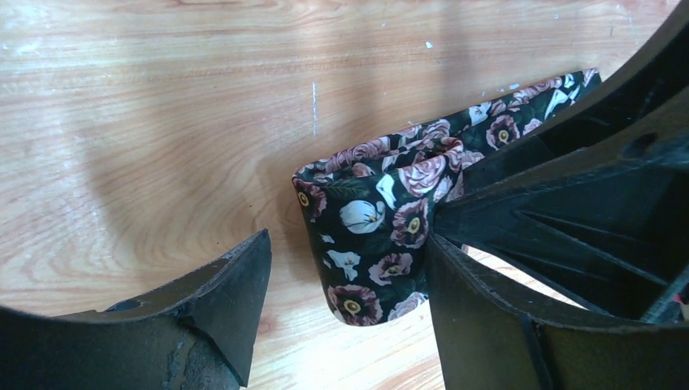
Q1. State the distance between the gripper fingertips and the rose-printed fabric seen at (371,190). Measure in centimeters. Round it. Leave out the unit.
A1. 3

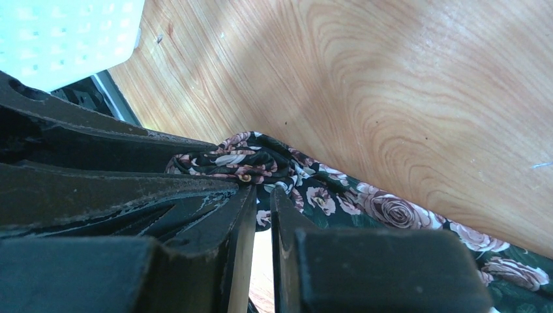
Q2. State the distance between the gripper fingertips and the rose-printed fabric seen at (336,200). Measure in centimeters. Round it. Leave out the unit.
A2. 4

